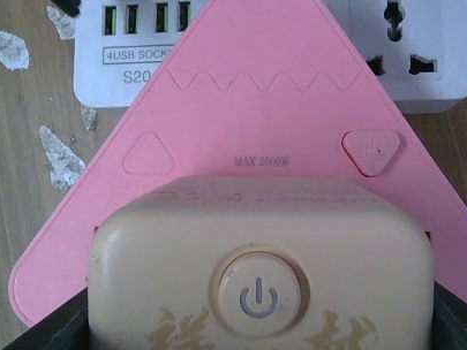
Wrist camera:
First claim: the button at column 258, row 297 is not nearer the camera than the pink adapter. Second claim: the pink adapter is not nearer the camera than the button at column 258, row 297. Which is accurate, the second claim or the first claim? the second claim
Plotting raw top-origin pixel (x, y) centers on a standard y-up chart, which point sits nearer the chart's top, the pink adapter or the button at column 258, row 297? the button
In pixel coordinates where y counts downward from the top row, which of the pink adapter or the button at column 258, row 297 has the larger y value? the button
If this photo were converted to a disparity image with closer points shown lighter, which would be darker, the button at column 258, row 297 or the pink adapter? the pink adapter
